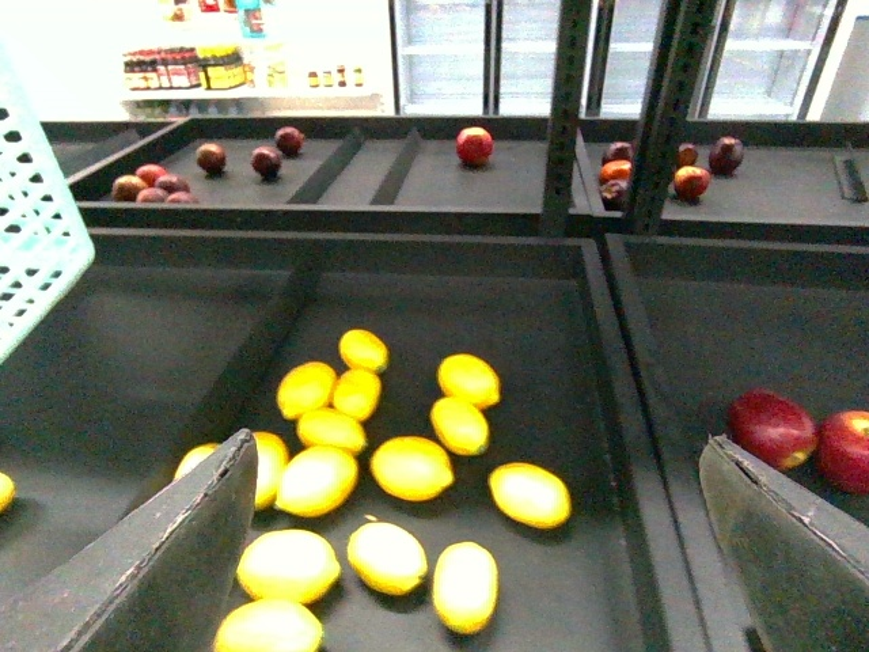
Operator: Please estimate how far the basket at [46, 247] lies ahead of the gripper tips along its pointing axis.
Robot: 308 millimeters.
Operator: how far left or right do the fingers have to go to be in line with the basket at [46, 247]
Robot: Left by 305 millimeters.
